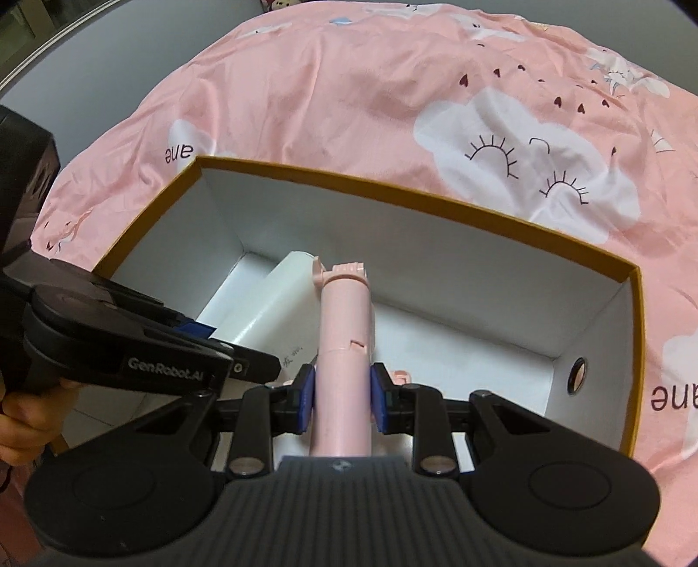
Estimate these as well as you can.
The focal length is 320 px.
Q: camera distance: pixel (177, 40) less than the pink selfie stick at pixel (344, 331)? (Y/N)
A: N.
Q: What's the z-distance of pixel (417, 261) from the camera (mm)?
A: 196mm.
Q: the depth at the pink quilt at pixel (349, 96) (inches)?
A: 11.6in.
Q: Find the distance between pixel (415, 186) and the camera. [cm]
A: 27.5cm.
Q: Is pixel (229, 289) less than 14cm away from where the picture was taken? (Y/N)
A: N.
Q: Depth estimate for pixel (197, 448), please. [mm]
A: 65mm.
